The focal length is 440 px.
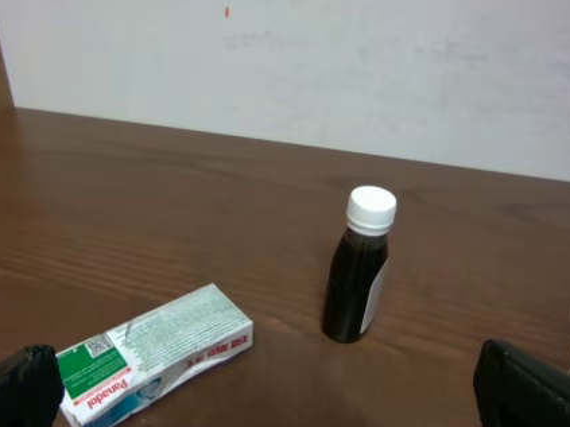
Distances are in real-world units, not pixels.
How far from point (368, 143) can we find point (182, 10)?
30.0 centimetres

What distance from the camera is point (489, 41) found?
514mm

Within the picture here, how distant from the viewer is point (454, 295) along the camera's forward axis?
0.379 metres

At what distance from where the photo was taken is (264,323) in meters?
0.332

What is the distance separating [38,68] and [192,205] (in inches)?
14.95

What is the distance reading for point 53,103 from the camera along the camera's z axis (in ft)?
2.153

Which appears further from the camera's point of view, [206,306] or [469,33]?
[469,33]

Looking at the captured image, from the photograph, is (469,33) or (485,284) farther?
(469,33)

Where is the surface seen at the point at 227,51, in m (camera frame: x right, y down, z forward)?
(-0.077, -0.213, 0.570)

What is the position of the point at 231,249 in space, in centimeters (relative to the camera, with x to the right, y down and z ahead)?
(-5.1, 3.4, 40.7)

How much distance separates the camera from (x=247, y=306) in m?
0.347

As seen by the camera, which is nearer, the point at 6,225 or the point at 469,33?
the point at 6,225

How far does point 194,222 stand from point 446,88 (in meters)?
0.350

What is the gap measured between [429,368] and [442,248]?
0.156 meters

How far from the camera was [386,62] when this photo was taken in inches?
21.45

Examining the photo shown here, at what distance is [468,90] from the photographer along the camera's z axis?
1.791ft

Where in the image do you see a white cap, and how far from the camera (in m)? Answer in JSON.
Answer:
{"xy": [371, 209], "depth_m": 0.270}

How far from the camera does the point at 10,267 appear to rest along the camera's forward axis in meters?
0.358
